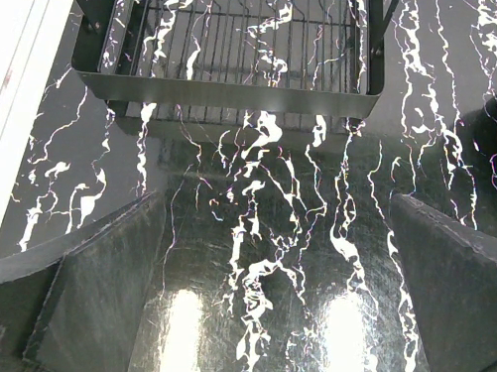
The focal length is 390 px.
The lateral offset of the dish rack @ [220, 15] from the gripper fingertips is 7 centimeters left.
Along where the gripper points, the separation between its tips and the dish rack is 33 centimeters.
